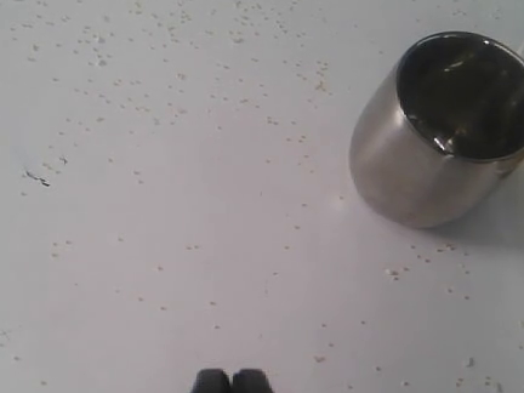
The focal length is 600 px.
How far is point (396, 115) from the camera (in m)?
0.251
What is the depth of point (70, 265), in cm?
28.5
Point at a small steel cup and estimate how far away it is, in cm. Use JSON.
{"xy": [456, 117], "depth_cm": 29.5}
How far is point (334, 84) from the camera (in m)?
0.341
